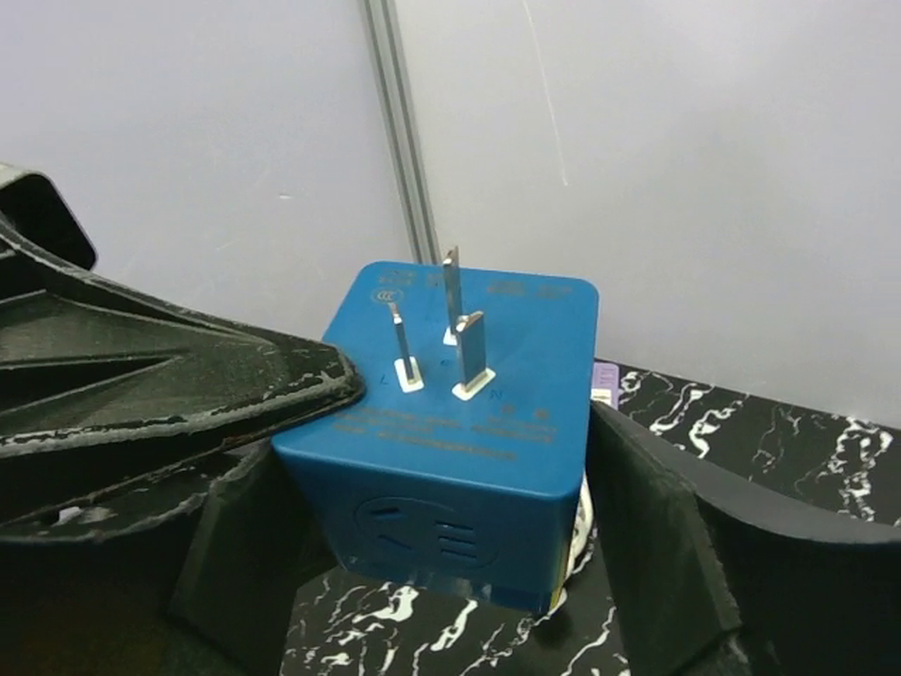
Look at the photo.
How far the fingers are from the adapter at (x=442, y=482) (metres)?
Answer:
0.053
